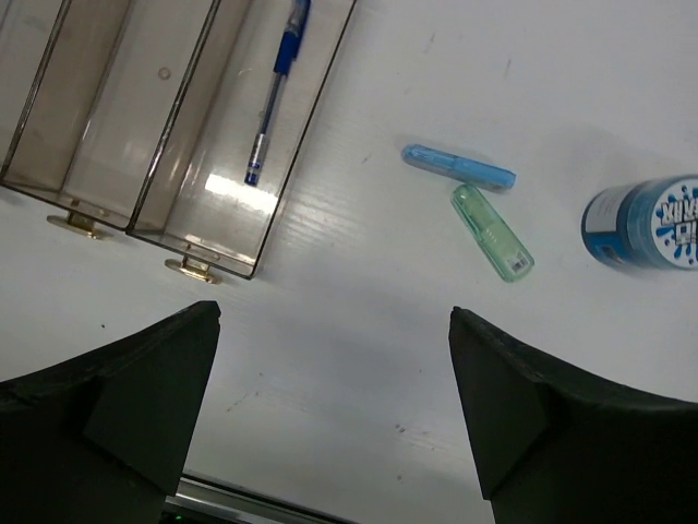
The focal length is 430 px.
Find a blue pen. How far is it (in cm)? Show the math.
Location: (464, 169)
Opposite edges: (403, 152), (513, 184)
Size in pixels = √((513 − 403)² + (184 − 152)²) = 115 px
True size ≈ 8.4 cm
Distance from the camera = focal length × true size ÷ size in pixels = 430 × 8.4 ÷ 115 = 31.4 cm
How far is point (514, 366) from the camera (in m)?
0.091
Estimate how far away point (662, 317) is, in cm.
35.3
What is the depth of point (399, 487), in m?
0.341
